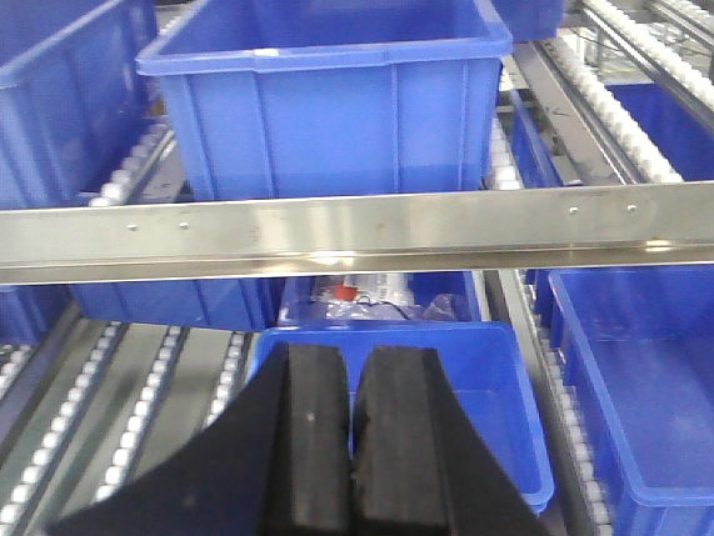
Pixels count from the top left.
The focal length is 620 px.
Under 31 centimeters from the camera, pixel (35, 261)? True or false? false
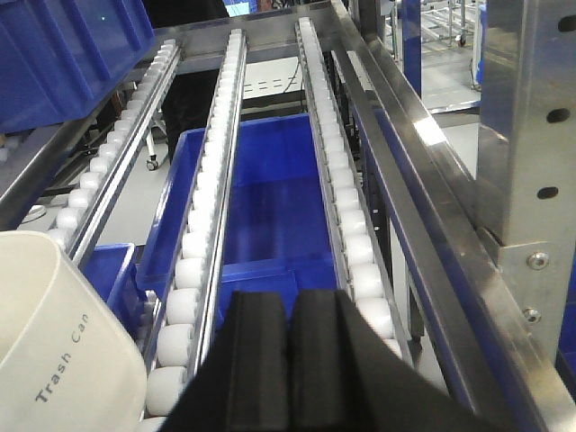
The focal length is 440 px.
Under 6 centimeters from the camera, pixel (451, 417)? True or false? false
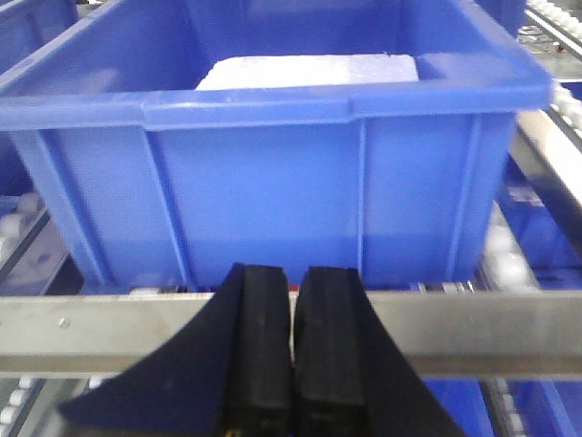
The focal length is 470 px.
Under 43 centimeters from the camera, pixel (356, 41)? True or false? false
